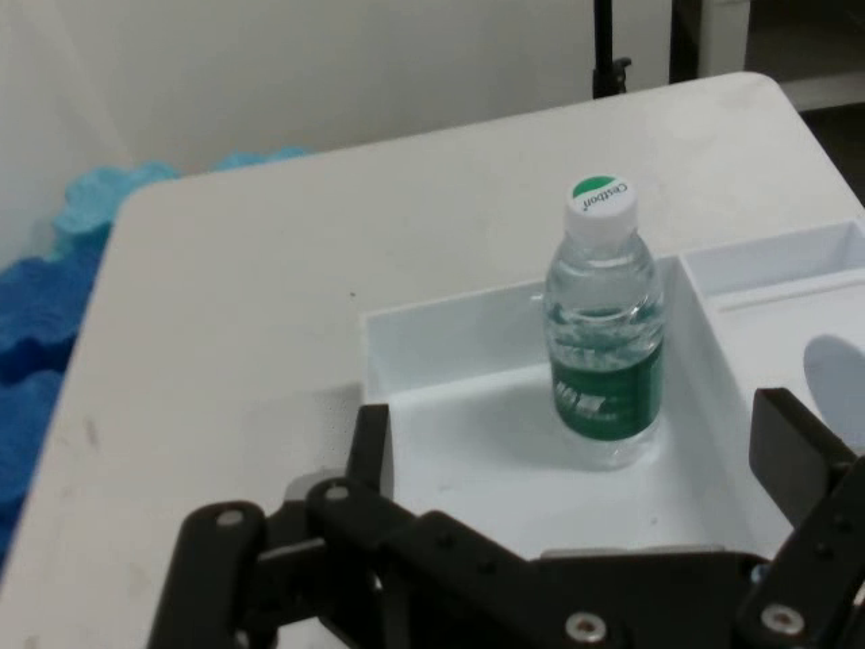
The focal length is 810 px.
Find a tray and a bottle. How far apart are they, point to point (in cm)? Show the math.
Tray: at (484, 449), depth ≈ 47.9 cm
Bottle: at (604, 294), depth ≈ 37.5 cm
Gap in the image plane ≈ 10.0 cm
Depth gap = 47.9 − 37.5 = 10.4 cm
Straight-line distance = √(gap in the image plane² + depth gap²) = √(10.0² + 10.4²) = 14.4 cm
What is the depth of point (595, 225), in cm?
35.6
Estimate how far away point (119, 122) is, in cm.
115.4
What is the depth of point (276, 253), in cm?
65.4
